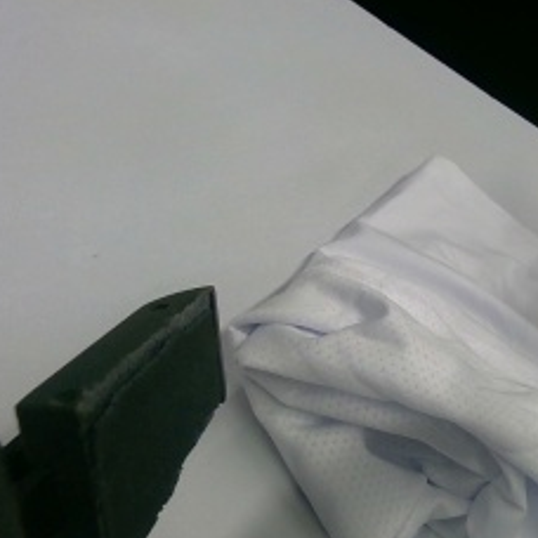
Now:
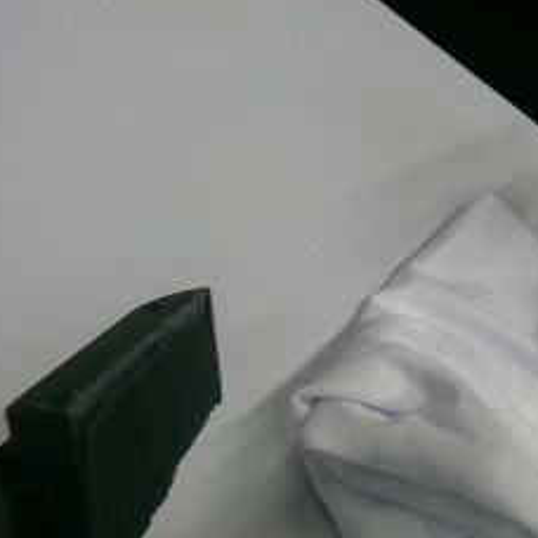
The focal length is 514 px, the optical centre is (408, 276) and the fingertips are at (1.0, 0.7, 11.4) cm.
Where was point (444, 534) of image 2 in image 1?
[386, 454]
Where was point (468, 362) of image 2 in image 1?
[410, 298]
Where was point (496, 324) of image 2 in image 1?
[446, 272]
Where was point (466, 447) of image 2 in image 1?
[400, 358]
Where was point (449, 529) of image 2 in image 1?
[390, 448]
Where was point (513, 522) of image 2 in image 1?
[452, 425]
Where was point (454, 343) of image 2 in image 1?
[396, 282]
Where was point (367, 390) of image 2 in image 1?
[301, 312]
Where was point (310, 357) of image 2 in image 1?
[254, 303]
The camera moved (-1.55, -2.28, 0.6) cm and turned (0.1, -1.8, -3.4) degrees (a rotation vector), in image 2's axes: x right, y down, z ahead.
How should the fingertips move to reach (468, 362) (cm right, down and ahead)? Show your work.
Same point in image 1: (410, 298)
Lens distortion: small
Corrected for the turn = (410, 298) rotated by (-0.1, 1.8, 3.4) degrees = (425, 299)
Shift in y = 299 − 362 = -63 px
Pixels from centre = 299 − 276 = 23 px
Depth = (focal length × move down − pixels from centre × move ahead) / shift = (514 × (-2.28) − 23 × 0.6) / (-63) = (-1171.92 − 13.8) / (-63) = -1185.72 / (-63) = 18.8 cm
Right of the camera = (x − centre x) × depth / focal length = (468 − 408) × 18.8 / 514 = 2.2 cm
Down from the camera = (y − centre y) × depth / focal length = (362 − 276) × 18.8 / 514 = 3.1 cm
From the fingertips = (right, down, depth) − fingertips = (2.2, 3.1, 18.8) − (1.0, 0.7, 11.4) = (1.2, 2.4, 7.4) cm
Between the fingers? no
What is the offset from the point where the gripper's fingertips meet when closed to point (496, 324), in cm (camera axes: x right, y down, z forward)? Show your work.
Same point in image 1: (446, 272)
Lens distortion: small
Corrected for the turn = (446, 272) rotated by (-0.1, 1.8, 3.4) degrees = (462, 276)
Shift in y = 276 − 324 = -48 px
Pixels from centre = 276 − 276 = 0 px
Depth = (focal length × move down − pixels from centre × move ahead) / shift = (514 × (-2.28) − 0 × 0.6) / (-48) = (-1171.92 − 0) / (-48) = -1171.92 / (-48) = 24.4 cm
Right of the camera = (x − centre x) × depth / focal length = (496 − 408) × 24.4 / 514 = 4.2 cm
Down from the camera = (y − centre y) × depth / focal length = (324 − 276) × 24.4 / 514 = 2.3 cm
From the fingertips = (right, down, depth) − fingertips = (4.2, 2.3, 24.4) − (1.0, 0.7, 11.4) = (3.2, 1.6, 13.0) cm
Between the fingers? no
